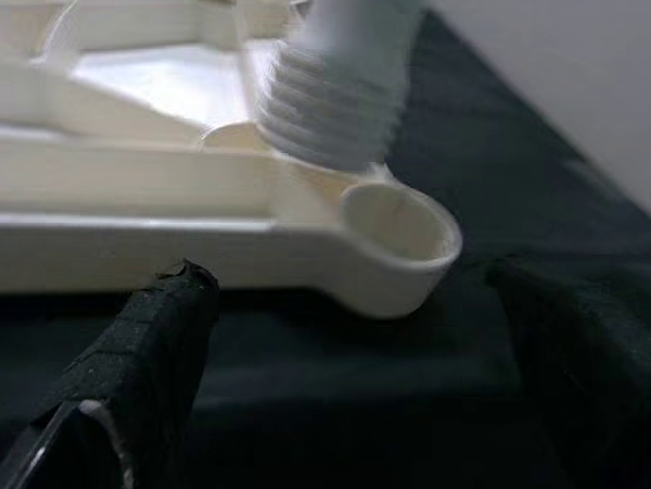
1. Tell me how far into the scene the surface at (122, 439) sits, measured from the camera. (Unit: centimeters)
Approximately 6.1 cm.
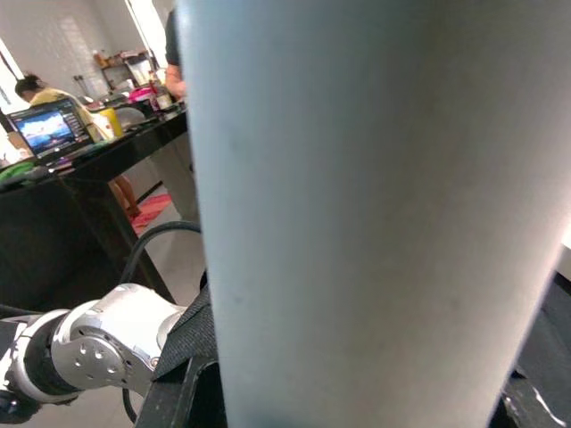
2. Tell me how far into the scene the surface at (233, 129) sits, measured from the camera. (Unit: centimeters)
Approximately 4.5 cm.
